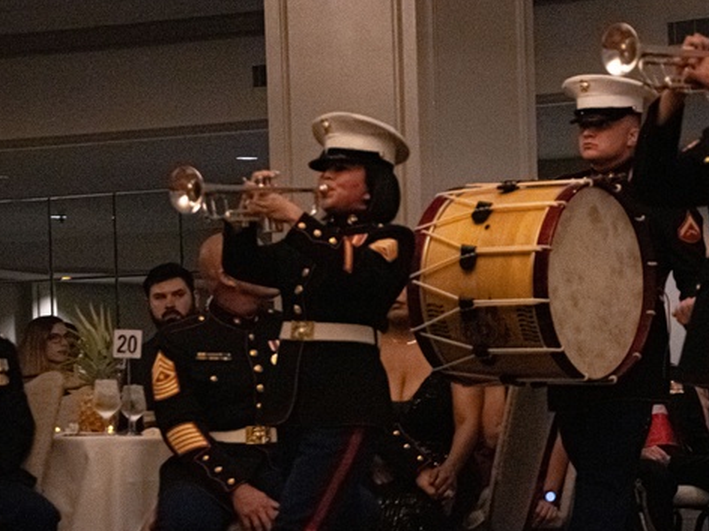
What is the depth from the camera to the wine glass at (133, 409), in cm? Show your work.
Opposite edges: (133, 384), (133, 434)
True size across the line of sight ≈ 15.9 cm
Size in the image = 434 − 384 = 50 px
Focal length ≈ 3850 px
Depth = focal length × true size / size in the image = 3850 × 15.9 / 50 = 1224.3 cm
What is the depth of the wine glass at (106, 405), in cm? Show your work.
Opposite edges: (106, 378), (106, 432)
True size across the line of sight ≈ 16.4 cm
Size in the image = 432 − 378 = 54 px
Depth = focal length × true size / size in the image = 3850 × 16.4 / 54 = 1169.3 cm
